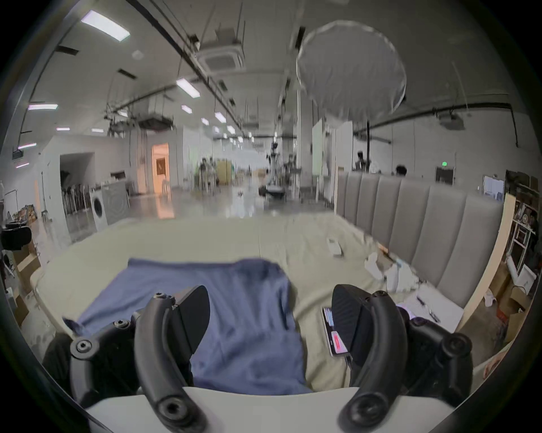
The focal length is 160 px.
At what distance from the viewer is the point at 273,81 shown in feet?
16.764

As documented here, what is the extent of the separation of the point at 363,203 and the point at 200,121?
25.437ft

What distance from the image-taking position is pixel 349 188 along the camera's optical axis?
0.996 m

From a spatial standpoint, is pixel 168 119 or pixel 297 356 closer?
pixel 297 356

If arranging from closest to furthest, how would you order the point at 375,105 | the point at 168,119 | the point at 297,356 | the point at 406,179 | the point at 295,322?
1. the point at 297,356
2. the point at 295,322
3. the point at 406,179
4. the point at 375,105
5. the point at 168,119

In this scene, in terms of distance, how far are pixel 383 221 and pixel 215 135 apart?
7623 millimetres

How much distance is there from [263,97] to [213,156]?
3.664 metres

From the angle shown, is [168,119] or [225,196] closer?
[225,196]

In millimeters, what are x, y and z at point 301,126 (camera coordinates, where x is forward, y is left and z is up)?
(5257, -1138, 3350)

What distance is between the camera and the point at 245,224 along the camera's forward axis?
102.1 centimetres

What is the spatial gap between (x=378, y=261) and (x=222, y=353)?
2.095 ft

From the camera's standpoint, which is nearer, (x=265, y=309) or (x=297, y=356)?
(x=297, y=356)

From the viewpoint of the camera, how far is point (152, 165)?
19.091ft

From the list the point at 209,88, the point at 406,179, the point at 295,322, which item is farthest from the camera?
the point at 209,88

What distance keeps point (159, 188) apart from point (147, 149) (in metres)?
2.061

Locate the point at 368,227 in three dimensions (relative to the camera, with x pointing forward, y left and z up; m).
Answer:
(0.803, -0.553, -0.062)

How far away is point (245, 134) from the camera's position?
22.182ft

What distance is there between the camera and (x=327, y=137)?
380.7 centimetres

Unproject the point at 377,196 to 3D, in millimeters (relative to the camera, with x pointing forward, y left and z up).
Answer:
(719, -556, 104)

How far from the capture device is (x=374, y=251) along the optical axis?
63.9 centimetres

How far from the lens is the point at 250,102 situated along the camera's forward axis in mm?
6234

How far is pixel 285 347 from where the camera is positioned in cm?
26.5

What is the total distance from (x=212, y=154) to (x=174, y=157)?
1726 mm
